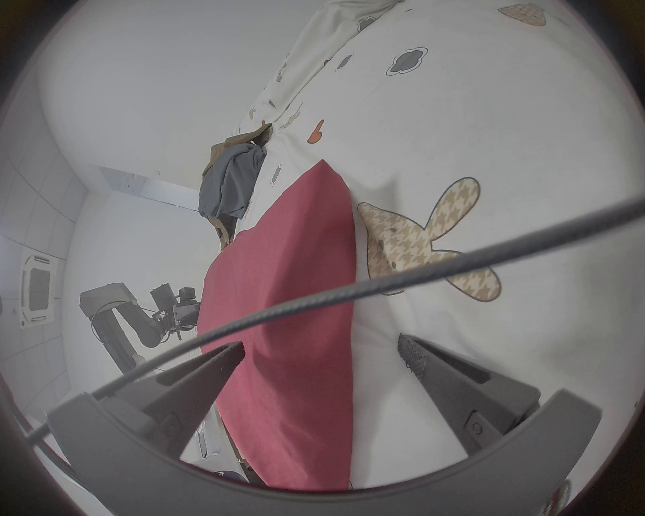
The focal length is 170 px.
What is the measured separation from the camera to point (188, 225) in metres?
2.603

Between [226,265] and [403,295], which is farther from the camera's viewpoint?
[226,265]

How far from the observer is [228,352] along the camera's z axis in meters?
0.077

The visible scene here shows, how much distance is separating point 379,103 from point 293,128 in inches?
9.55

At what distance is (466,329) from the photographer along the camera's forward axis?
0.054 metres

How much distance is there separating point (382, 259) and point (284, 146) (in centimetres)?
32.4

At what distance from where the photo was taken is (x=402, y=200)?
0.296 ft

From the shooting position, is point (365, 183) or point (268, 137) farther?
point (268, 137)

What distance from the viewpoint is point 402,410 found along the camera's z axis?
2.50 inches

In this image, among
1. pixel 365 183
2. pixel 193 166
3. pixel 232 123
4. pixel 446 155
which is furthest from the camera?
pixel 193 166

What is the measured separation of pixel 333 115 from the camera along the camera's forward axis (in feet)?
0.586

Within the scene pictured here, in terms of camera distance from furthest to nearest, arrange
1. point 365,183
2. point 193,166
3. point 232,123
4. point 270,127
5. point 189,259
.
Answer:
point 189,259 > point 193,166 > point 232,123 > point 270,127 > point 365,183

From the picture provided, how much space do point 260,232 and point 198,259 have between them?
318.3 centimetres

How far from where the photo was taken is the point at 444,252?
68 millimetres

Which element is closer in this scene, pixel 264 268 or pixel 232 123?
pixel 264 268

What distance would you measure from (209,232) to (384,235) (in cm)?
348.4

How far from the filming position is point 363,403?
0.264 feet

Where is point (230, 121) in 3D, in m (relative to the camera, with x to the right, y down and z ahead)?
(-0.617, -0.930, 0.903)

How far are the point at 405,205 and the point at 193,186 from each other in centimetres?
228.2

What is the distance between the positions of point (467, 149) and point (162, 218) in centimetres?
365.2

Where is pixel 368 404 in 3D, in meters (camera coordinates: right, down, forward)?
(0.026, 0.081, 0.078)

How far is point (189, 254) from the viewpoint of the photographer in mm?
2485

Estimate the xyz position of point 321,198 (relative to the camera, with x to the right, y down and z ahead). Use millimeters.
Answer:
(0, -32, 88)
